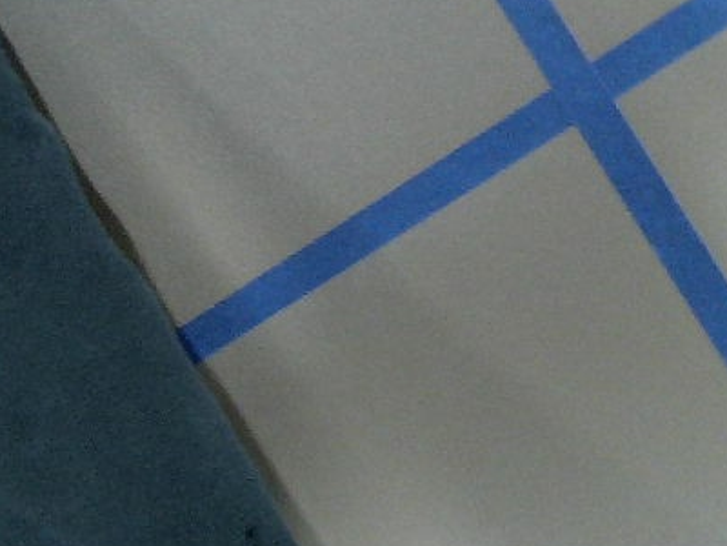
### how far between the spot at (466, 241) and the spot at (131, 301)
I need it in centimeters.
Just about 8.2 cm.

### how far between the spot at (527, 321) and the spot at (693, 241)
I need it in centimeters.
Just about 4.2 cm.

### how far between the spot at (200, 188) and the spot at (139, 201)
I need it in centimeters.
Just about 1.6 cm.

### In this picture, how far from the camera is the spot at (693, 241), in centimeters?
About 20.1 cm from the camera.

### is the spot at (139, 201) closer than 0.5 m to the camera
yes

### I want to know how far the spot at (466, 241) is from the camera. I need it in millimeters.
It's 204 mm away.

